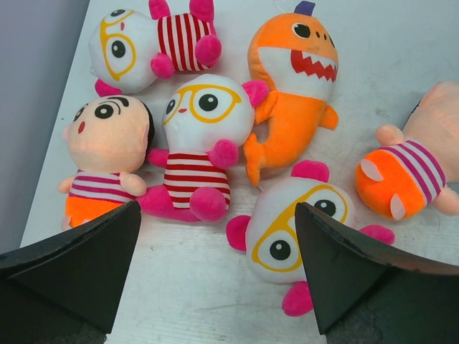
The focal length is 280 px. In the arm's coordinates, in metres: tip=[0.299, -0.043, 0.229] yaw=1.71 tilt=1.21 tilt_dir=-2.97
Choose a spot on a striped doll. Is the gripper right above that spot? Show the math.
Striped doll: at (136, 48)
Going straight down, the gripper lands at: (237, 240)
Offset right in the image: about -0.131 m
Offset up in the image: about 0.240 m
Image right, in the arm's axes = (cos(yaw), sin(yaw)) = (cos(1.71), sin(1.71)) = (-0.139, 0.990)
Image up, in the arm's axes = (-sin(yaw), cos(yaw)) = (-0.990, -0.139)
Move = offset right * image right + offset up * image up = -0.131 * (-0.139, 0.990) + 0.240 * (-0.990, -0.139) = (-0.219, -0.163) m
Goal = tip + move = (0.299, -0.043) + (-0.219, -0.163) = (0.080, -0.206) m
Distance to move = sqrt((-0.219)^2 + (-0.163)^2) = 0.273 m
Lined up (within 0.02 m)? 0.273 >= 0.02, so no
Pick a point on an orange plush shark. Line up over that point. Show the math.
Orange plush shark: at (292, 51)
Going straight down, the gripper lands at: (237, 240)
Offset right in the image: about 0.065 m
Offset up in the image: about 0.205 m
Image right, in the arm's axes = (cos(yaw), sin(yaw)) = (cos(1.71), sin(1.71)) = (-0.139, 0.990)
Image up, in the arm's axes = (-sin(yaw), cos(yaw)) = (-0.990, -0.139)
Move = offset right * image right + offset up * image up = 0.065 * (-0.139, 0.990) + 0.205 * (-0.990, -0.139) = (-0.212, 0.036) m
Goal = tip + move = (0.299, -0.043) + (-0.212, 0.036) = (0.087, -0.007) m
Distance to move = sqrt((-0.212)^2 + 0.036^2) = 0.215 m
Lined up before moving (within 0.02 m)? 0.215 >= 0.02, so no
